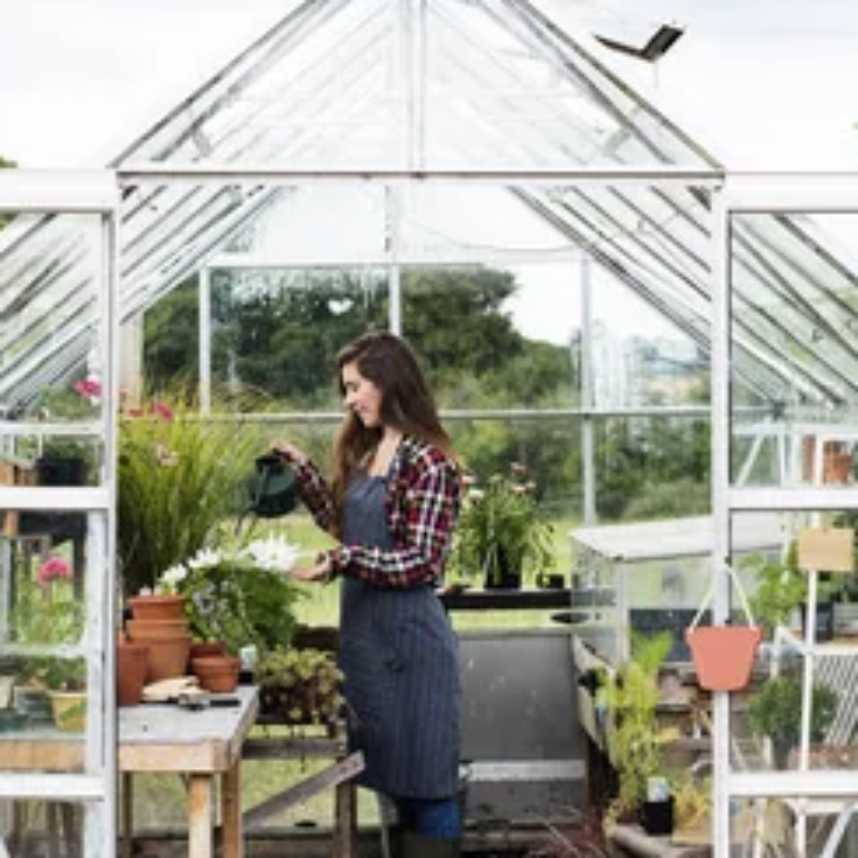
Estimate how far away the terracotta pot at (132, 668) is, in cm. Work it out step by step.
Opposite edges: (130, 639), (130, 706)
Physical size ≈ 17.3 cm
Size in the image = 706 − 639 = 67 px
Focal length ≈ 2870 px
Distance = focal length × physical size ÷ size in the image = 2870 × 17.3 ÷ 67 = 741.1 cm
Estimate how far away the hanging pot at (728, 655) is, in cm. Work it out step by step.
Opposite edges: (687, 645), (760, 645)
Physical size ≈ 16.3 cm
Size in the image = 760 − 687 = 73 px
Distance = focal length × physical size ÷ size in the image = 2870 × 16.3 ÷ 73 = 640.8 cm
